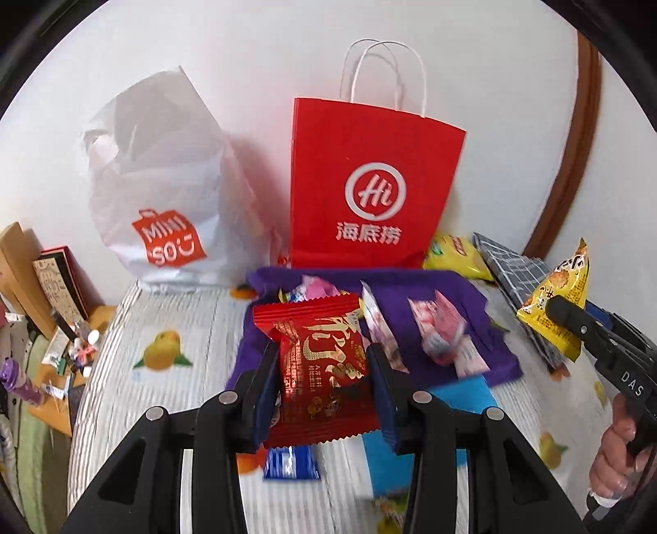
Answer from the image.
Find the depth of the fruit-print bedsheet at x=164, y=328. (in inches) Leave out the unit.
Answer: 11.6
Please verify whether the lens is less than 4.4 inches from the white Miniso plastic bag at x=164, y=197. Write 1 for yes and 0 for no.
Answer: 0
The blue packet at x=291, y=464 is how far from the camera in inches? Leave out the unit.
Answer: 7.3
At what distance from the camera does the spot at x=134, y=161 appear in inches? Leave out the unit.
Answer: 6.9
At what distance from the camera does the spot at x=258, y=284 appear in inches? Leave out the unit.
Answer: 12.7
Taking depth into account, what's the distance between the fruit-print bedsheet at x=164, y=328 and the red snack packet at x=322, y=369 in inches? Leave out the unit.
Answer: 11.6
From where the camera sits, does the red snack packet at x=322, y=369 lie nearer than the purple cloth at x=410, y=287? Write 1 for yes and 0 for no.
Answer: 1
